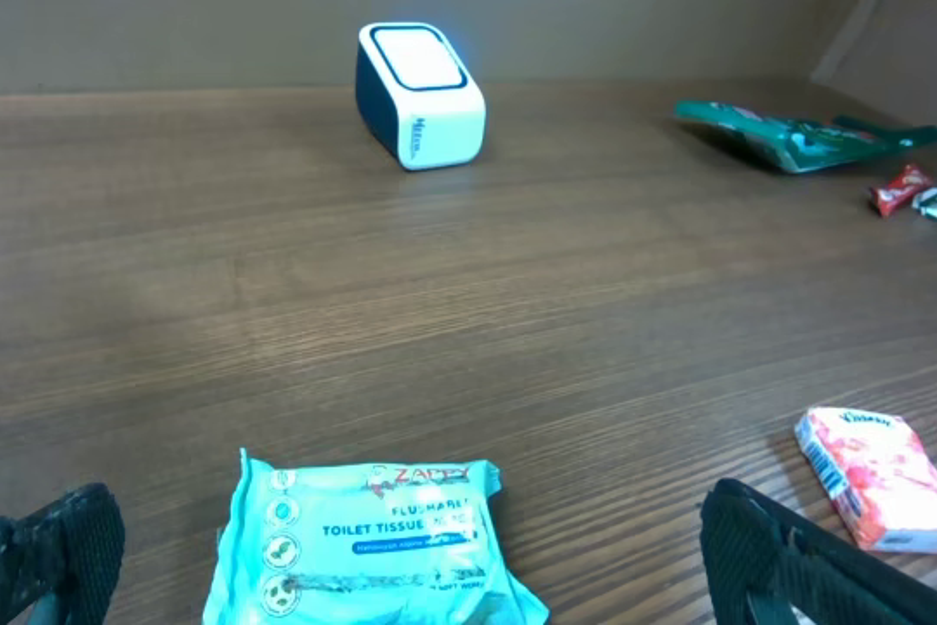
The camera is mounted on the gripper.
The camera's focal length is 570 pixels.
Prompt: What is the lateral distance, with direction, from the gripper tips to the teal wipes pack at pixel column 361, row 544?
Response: Left by 0.8 inches.

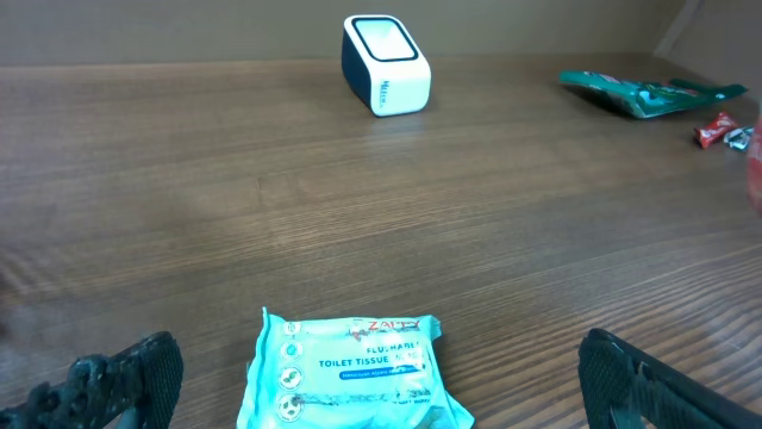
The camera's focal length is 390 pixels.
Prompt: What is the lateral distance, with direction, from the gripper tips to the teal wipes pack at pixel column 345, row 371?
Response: Left by 0.8 inches.

